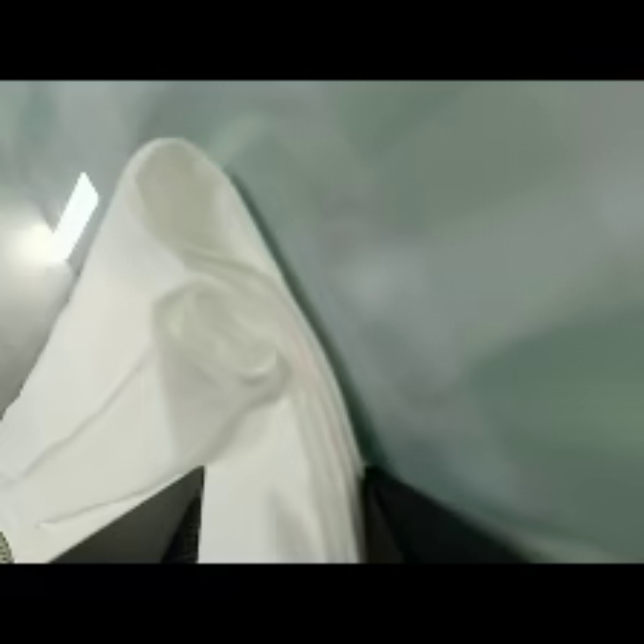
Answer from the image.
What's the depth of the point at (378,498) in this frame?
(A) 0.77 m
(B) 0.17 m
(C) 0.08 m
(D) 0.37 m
B
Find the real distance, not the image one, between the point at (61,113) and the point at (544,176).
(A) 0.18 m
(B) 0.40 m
A
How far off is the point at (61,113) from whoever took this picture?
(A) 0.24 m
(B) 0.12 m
A
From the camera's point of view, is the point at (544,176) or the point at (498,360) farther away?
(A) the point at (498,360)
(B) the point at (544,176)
A
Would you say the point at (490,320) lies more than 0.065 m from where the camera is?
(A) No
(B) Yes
B
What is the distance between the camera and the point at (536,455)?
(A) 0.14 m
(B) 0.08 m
A
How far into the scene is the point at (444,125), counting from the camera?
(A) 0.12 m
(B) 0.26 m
A
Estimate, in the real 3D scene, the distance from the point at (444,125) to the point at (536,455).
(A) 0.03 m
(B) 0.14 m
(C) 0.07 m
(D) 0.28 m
C
